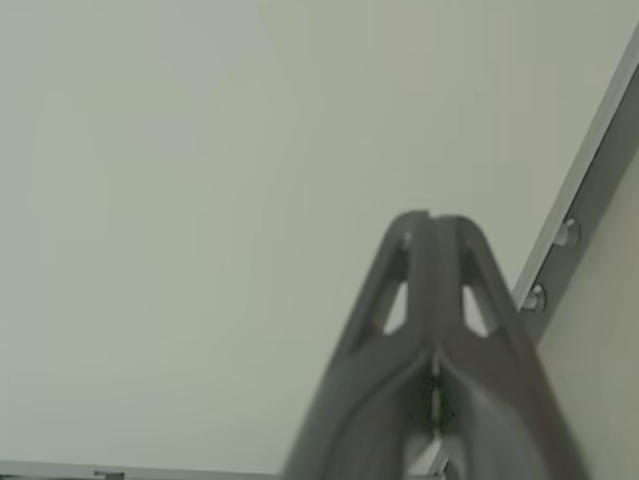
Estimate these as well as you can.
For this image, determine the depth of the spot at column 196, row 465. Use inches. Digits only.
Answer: 36.8
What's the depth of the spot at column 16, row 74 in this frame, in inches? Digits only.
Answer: 25.5
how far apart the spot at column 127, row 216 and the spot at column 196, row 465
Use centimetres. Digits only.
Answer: 34.8
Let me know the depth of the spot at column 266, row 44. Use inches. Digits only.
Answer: 25.5
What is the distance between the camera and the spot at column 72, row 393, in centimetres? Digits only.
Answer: 85.4
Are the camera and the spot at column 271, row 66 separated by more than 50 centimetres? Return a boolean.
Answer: true
